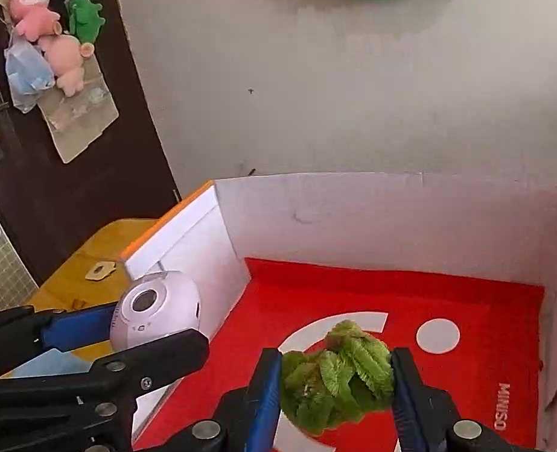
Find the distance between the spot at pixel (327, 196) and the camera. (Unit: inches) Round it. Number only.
11
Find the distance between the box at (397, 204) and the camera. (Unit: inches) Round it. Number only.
10
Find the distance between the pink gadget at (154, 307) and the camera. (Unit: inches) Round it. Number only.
6
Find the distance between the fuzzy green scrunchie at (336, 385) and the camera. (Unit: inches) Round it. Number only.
4
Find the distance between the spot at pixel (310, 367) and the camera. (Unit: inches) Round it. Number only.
4
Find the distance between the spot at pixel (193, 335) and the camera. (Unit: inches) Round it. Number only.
6
